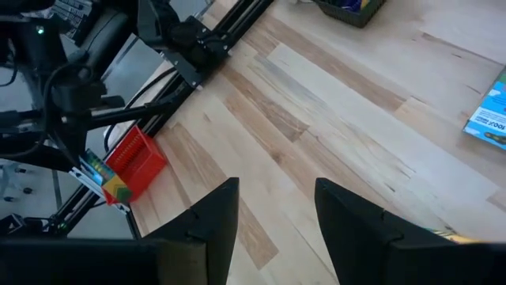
Q: in this photo, which way does the black basket at 357,19 have to slide to end up at the box at 485,126: right or left?
A: right
Q: In the camera frame, which vertical direction should the end effector take to move toward the black basket at 357,19: up or down?
A: up
Q: In the image, to move the box at 485,126 to the black basket at 357,19, is the direction down or up?
A: up
